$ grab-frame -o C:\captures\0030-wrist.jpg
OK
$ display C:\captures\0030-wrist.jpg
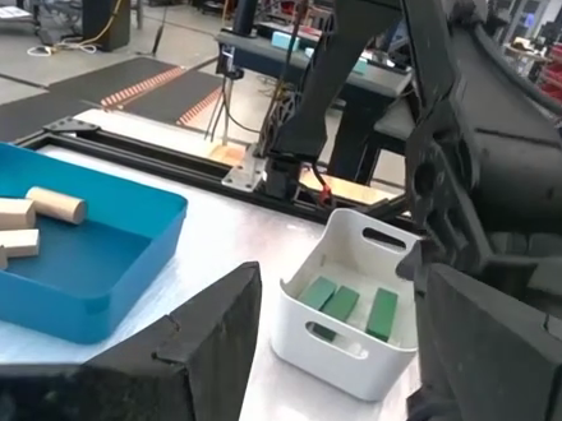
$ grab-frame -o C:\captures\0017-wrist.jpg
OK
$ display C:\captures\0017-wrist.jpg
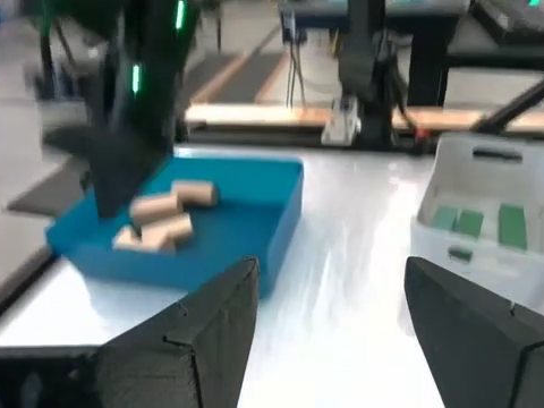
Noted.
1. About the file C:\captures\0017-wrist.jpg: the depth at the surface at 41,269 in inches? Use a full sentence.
From the lens, the surface at 41,269 is about 18.2 inches away.
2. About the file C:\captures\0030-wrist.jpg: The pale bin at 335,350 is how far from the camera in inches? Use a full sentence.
Looking through the camera, the pale bin at 335,350 is about 14.0 inches away.
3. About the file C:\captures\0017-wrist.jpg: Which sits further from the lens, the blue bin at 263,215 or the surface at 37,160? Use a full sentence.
Of the surface at 37,160 and the blue bin at 263,215, the one sitting further away is the surface at 37,160.
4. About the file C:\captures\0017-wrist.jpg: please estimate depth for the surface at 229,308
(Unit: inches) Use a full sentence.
In camera coordinates, the surface at 229,308 has a depth of 3.0 inches.
